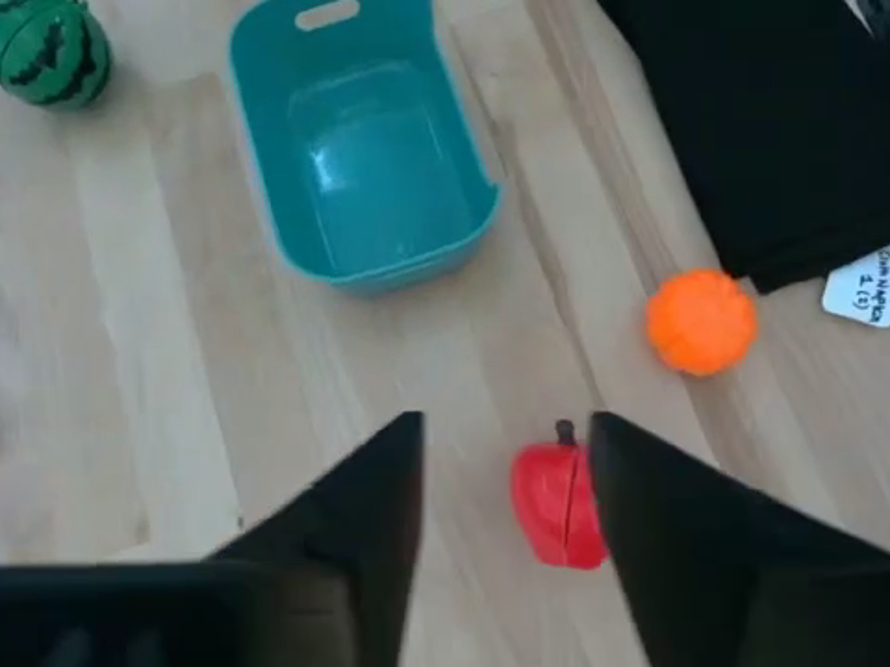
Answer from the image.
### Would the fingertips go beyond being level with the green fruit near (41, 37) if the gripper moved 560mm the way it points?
yes

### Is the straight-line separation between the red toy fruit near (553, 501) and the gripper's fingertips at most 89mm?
no

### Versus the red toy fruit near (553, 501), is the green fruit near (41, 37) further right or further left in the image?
left

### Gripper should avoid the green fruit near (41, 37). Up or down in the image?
down

